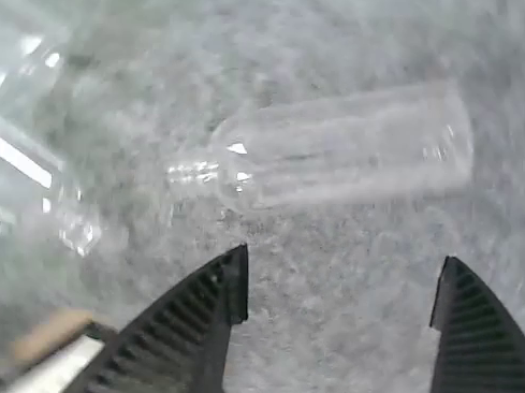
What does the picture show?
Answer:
A clear, empty-looking bottle lies on its side on a mottled grey surface, with two dark gripper fingers reaching in from the bottom edge.
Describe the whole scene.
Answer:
A transparent bottle lies on a speckled grey surface with its narrow neck pointing left. More clear, shiny objects are partly visible at the left edge, and a blurry brown and white item sits at the lower left. Two dark, ridged gripper fingers come in from the bottom.
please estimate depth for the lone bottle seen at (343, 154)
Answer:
21.4 cm
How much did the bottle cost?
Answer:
I can't tell its price from the photo.
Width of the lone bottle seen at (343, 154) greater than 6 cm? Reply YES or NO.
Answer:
NO
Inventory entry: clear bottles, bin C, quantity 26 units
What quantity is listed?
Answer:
The listed quantity is 26 units.
